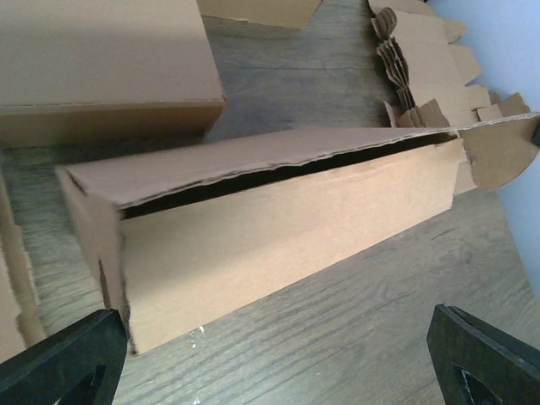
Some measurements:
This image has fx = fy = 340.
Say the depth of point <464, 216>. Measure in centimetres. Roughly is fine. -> 56 centimetres
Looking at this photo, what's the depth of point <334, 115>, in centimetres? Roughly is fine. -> 47 centimetres
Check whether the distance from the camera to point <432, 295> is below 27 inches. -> Yes
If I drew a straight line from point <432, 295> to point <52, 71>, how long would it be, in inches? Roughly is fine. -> 20 inches
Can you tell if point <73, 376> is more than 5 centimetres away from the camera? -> Yes
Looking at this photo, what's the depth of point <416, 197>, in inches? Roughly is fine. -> 9 inches
